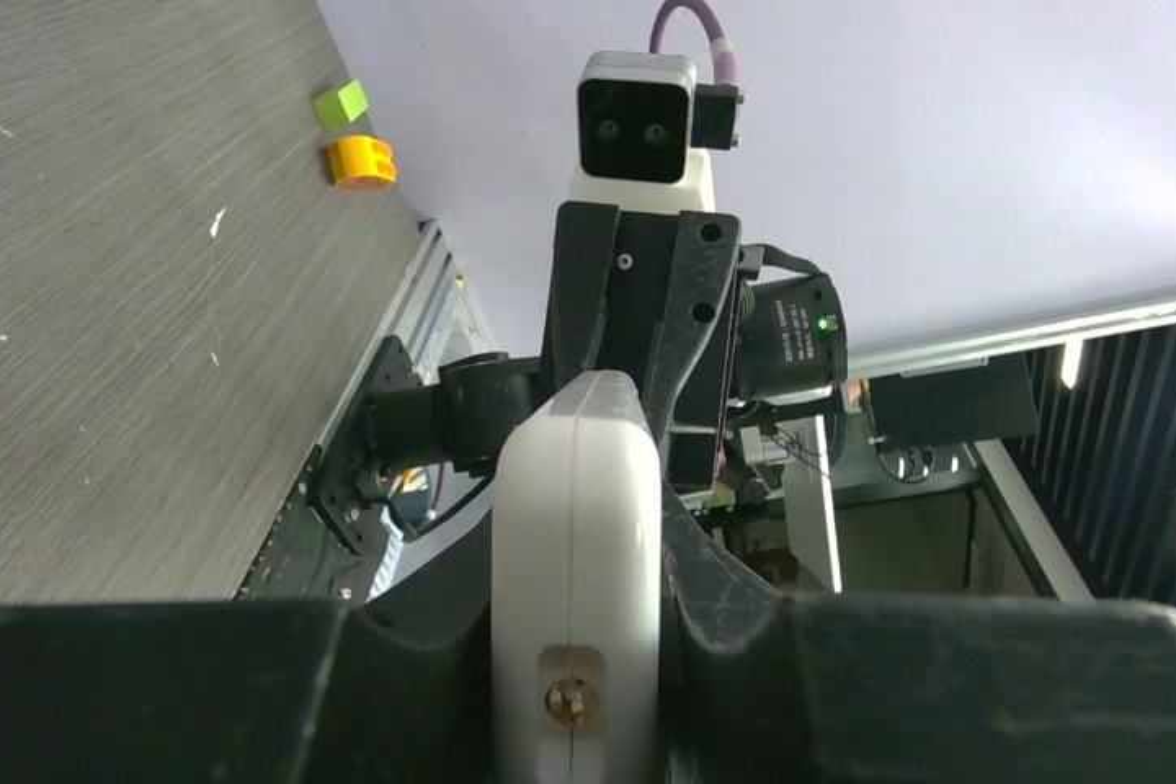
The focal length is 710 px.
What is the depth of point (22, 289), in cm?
30.3
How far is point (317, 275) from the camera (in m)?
0.54
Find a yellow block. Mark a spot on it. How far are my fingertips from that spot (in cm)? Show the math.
Where the fingertips would meet: pixel (584, 481), depth ≈ 14.9 cm
Yellow block: pixel (361, 155), depth ≈ 57.4 cm
Ahead = object depth − fingertip depth = 57.4 − 14.9 = 42.5 cm
Right of the fingertips ≈ -19.1 cm
Down from the fingertips ≈ -21.3 cm
Total distance = √(ahead² + right² + down²) = √(42.5² + (-19.1)² + (-21.3)²) = 51.2 cm
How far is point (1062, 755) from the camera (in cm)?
3.0
